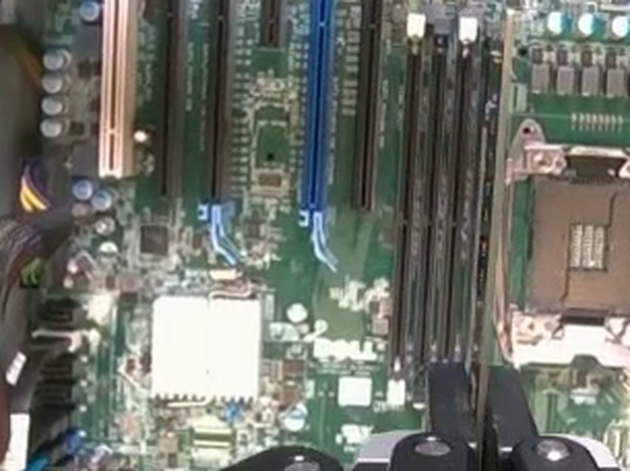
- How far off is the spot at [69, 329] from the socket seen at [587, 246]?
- Roughly 219mm
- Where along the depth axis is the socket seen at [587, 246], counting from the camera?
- Roughly 332mm
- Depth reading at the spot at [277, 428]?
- Roughly 357mm
